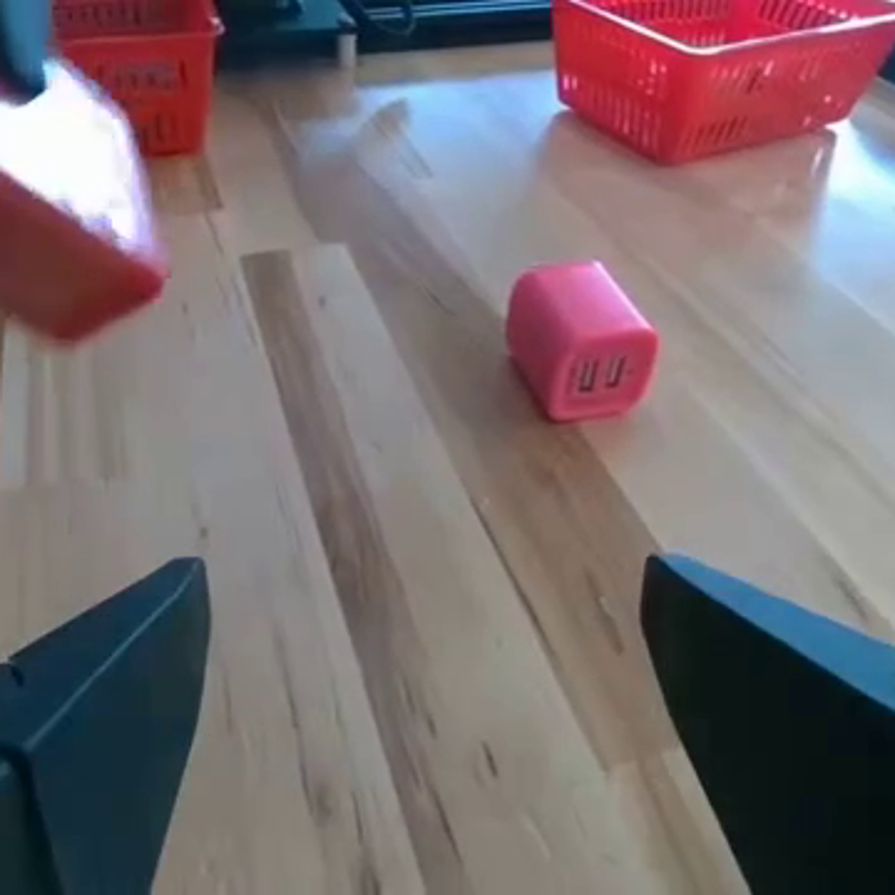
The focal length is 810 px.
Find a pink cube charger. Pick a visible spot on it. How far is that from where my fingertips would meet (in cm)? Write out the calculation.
Where the fingertips would meet: at (445, 583), depth ≈ 10.9 cm
Pink cube charger: at (580, 336), depth ≈ 23.3 cm
Forward = object depth − fingertip depth = 23.3 − 10.9 = 12.4 cm
Right of the fingertips ≈ 5.1 cm
Down from the fingertips ≈ -5.0 cm
Total distance = √(forward² + right² + down²) = √(12.4² + 5.1² + (-5.0)²) = 14.3 cm
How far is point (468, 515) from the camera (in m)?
0.23
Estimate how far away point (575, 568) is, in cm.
21.3
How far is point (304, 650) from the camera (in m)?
0.19
